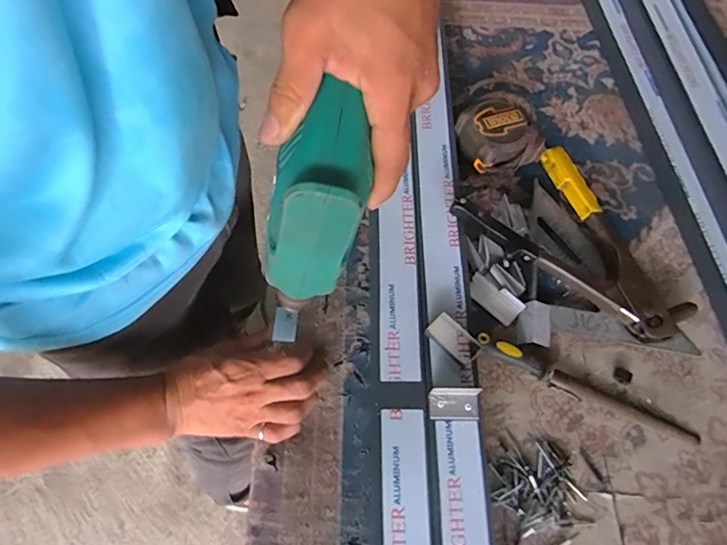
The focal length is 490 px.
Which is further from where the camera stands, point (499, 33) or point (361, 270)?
point (499, 33)

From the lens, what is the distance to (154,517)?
1099 millimetres

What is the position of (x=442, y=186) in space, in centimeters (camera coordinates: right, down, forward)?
(8.8, -9.6, 55.1)

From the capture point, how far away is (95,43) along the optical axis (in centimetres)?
25.1

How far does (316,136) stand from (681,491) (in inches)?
18.22

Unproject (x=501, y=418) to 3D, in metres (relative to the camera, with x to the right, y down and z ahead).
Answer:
(0.133, 0.141, 0.479)

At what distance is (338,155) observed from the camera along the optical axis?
0.275 metres

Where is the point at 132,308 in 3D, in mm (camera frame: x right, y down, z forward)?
(-203, 32, 434)

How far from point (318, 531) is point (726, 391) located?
1.386 feet

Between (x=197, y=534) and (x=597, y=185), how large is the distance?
1.061m

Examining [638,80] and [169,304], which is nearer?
[169,304]

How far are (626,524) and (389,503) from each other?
217mm

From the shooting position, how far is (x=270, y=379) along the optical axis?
436 mm

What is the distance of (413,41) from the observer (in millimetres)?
263

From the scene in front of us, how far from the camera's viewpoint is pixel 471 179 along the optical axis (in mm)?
586

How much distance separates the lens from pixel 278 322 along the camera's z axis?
1.649 ft

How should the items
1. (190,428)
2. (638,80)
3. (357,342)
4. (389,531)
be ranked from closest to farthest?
(389,531), (190,428), (357,342), (638,80)

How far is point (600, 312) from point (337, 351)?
0.911ft

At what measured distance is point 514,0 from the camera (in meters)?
0.722

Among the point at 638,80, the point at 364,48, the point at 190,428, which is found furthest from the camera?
the point at 638,80

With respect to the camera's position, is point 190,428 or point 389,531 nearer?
point 389,531

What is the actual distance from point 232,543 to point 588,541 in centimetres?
88.2

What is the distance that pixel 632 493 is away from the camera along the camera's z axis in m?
0.456
